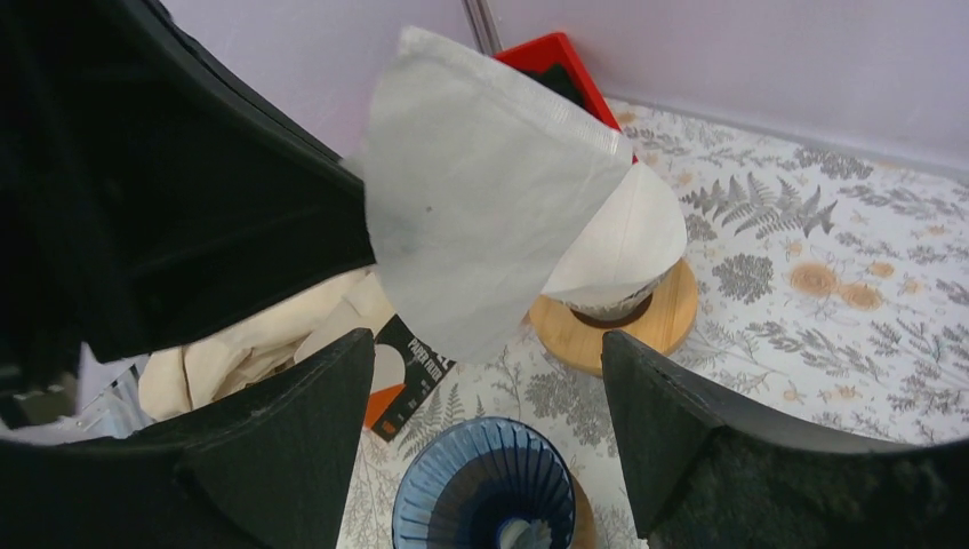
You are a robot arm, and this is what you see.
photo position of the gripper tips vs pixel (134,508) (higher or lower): higher
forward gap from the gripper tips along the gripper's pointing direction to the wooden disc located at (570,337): 10.9 cm
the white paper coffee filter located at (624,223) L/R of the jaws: right
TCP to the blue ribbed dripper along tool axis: 1.4 cm
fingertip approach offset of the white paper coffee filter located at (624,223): 16.3 cm
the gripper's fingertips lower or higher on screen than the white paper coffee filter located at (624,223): lower
